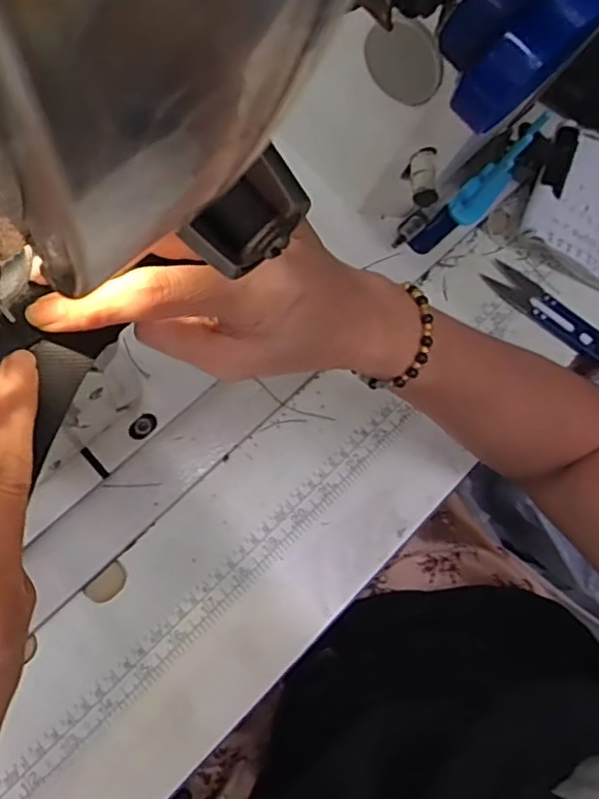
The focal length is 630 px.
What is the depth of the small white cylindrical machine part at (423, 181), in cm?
37.7
